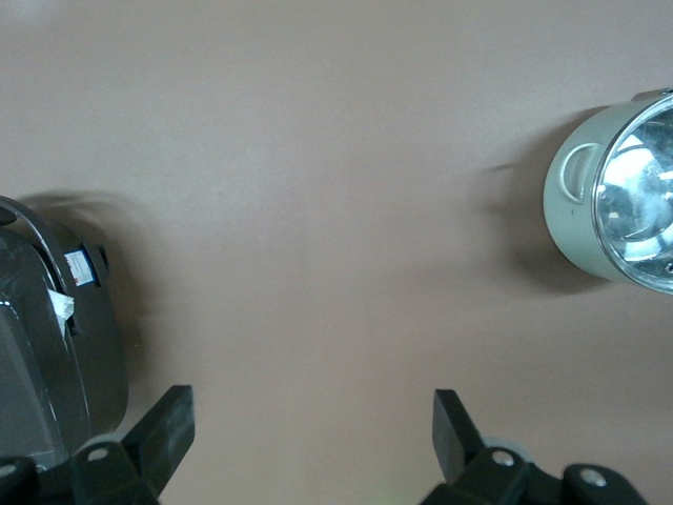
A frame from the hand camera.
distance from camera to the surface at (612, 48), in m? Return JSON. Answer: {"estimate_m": 0.576}
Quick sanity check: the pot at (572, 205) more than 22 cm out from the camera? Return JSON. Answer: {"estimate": true}
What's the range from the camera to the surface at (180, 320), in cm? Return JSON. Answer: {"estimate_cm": 62.7}
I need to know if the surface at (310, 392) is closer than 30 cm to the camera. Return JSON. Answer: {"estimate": false}
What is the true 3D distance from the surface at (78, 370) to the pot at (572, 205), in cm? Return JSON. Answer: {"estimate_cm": 64.0}
